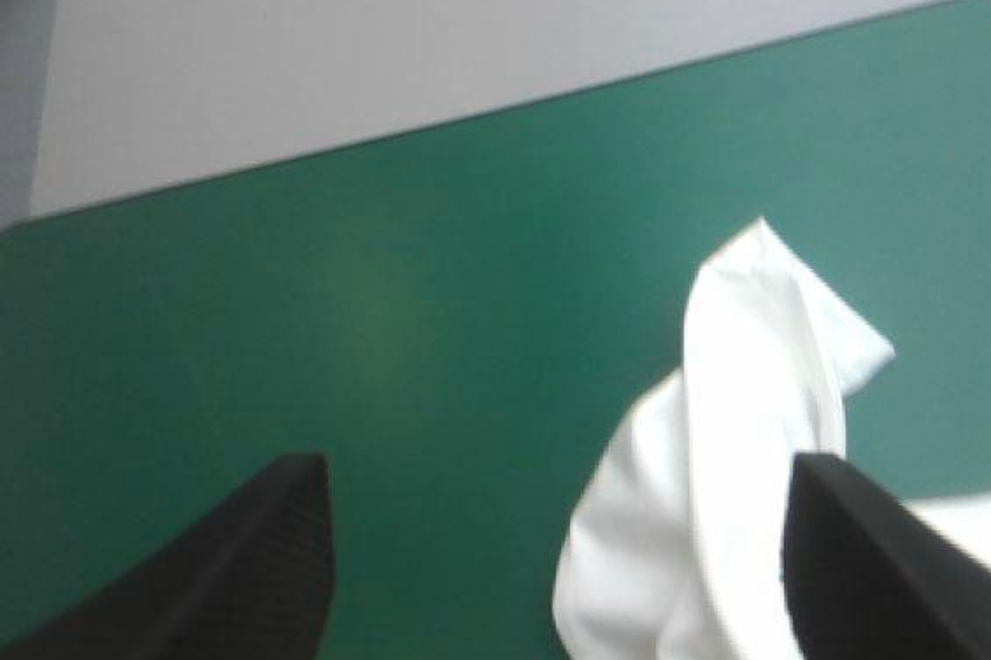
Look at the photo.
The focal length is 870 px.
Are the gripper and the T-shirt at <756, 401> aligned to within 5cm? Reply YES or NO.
NO
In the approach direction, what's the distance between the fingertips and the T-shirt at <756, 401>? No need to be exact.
20cm more.
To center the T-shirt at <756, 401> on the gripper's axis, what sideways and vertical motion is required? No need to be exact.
You'd move 8cm to the right and 9cm down.
